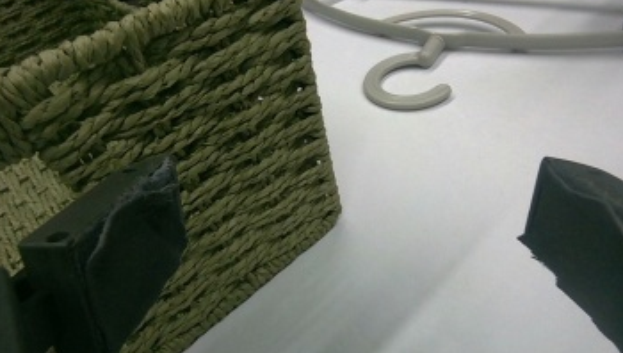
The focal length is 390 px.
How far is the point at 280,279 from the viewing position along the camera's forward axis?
0.173m

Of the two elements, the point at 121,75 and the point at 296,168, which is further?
the point at 296,168

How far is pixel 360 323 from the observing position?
151 millimetres

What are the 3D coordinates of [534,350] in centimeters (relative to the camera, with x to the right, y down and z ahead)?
(8.0, 6.2, 13.2)

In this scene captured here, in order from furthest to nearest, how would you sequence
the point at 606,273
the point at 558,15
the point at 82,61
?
the point at 558,15
the point at 82,61
the point at 606,273

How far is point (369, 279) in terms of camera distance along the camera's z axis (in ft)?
0.541

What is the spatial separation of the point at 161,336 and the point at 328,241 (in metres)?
0.081

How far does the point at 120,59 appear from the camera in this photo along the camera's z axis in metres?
0.100

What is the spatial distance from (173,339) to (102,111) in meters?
0.092

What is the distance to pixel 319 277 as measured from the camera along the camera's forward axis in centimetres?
17.0

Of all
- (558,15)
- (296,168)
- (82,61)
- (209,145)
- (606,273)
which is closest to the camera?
(606,273)

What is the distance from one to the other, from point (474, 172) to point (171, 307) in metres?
0.158

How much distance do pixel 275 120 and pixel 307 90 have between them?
16 millimetres

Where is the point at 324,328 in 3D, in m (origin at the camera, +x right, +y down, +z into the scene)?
(0.005, 0.061, 0.152)

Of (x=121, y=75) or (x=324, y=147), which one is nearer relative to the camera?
(x=121, y=75)

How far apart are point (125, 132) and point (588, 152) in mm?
217

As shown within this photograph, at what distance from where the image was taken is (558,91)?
24.0 centimetres

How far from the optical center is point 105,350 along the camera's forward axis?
0.217ft

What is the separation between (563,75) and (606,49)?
5.0 centimetres

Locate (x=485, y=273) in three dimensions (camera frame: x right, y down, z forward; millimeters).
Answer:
(73, 41, 157)

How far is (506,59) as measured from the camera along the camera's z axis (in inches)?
10.88

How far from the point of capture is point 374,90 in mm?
269

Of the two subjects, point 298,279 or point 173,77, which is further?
point 298,279
